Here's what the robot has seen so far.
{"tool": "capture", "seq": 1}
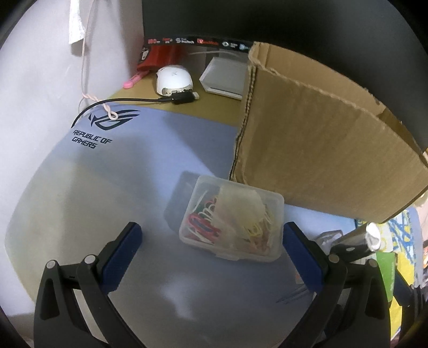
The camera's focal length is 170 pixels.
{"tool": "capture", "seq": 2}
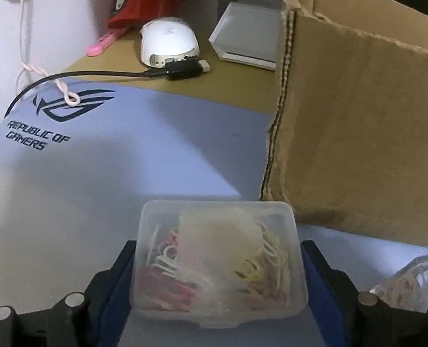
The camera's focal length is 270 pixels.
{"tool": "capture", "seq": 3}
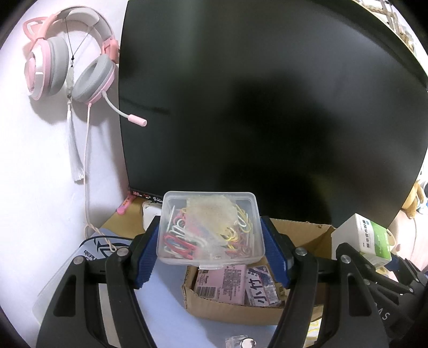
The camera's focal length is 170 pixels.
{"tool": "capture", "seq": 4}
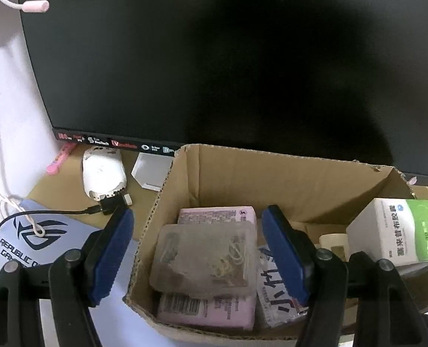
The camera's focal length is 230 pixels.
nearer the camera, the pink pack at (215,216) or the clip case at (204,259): the clip case
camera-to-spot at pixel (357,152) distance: 19.6cm
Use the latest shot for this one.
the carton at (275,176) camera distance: 22.0cm
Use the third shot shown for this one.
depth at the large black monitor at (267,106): 17.8cm
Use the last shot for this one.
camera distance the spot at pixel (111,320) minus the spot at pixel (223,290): 3.9cm
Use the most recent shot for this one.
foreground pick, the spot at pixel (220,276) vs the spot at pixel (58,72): the spot at pixel (220,276)
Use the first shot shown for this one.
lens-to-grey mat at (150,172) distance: 15.2cm
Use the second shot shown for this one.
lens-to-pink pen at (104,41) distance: 30.8cm
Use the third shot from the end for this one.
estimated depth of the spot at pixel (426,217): 10.3cm
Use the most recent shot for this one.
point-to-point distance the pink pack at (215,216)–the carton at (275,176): 7.1cm
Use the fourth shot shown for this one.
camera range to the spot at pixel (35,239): 22.0cm
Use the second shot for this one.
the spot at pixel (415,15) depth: 14.4cm
